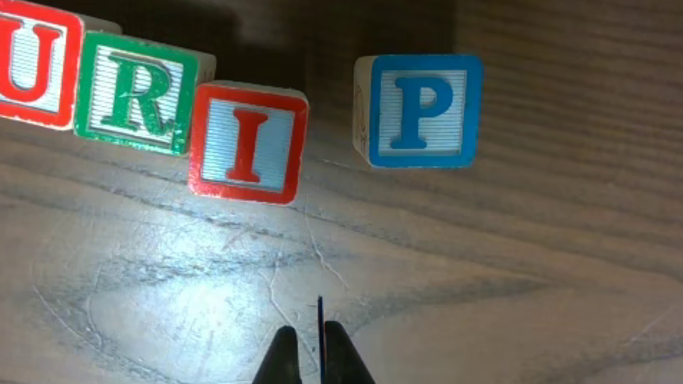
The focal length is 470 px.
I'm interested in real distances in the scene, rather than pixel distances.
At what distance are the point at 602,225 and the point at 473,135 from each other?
0.259 ft

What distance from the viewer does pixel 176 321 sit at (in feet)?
0.550

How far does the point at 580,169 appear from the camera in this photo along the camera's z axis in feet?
0.554

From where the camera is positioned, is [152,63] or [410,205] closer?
[152,63]

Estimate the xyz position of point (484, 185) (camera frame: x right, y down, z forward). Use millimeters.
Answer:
(49, -2, 167)

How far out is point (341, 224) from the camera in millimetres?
164

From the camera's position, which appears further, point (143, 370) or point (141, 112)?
point (143, 370)

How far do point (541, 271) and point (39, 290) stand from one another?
18.4 centimetres

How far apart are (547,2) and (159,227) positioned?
147 mm

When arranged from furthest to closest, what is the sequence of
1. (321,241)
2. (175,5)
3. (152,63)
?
1. (321,241)
2. (175,5)
3. (152,63)

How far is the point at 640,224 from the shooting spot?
0.581 ft

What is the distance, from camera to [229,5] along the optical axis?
0.464 ft

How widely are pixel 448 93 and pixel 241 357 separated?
0.121 metres

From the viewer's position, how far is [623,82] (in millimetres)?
162

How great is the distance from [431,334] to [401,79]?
0.103 metres

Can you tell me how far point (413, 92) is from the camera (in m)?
0.125

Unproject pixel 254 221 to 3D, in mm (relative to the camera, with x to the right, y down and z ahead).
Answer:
(-31, 10, 161)

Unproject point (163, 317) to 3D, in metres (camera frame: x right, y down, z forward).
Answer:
(-0.066, 0.047, 0.166)

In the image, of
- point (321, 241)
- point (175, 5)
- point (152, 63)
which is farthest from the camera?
point (321, 241)

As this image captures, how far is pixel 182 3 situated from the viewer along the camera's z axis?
5.50 inches

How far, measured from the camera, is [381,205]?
0.539 feet

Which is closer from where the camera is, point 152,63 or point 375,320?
point 152,63

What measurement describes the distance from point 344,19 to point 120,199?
0.313 feet
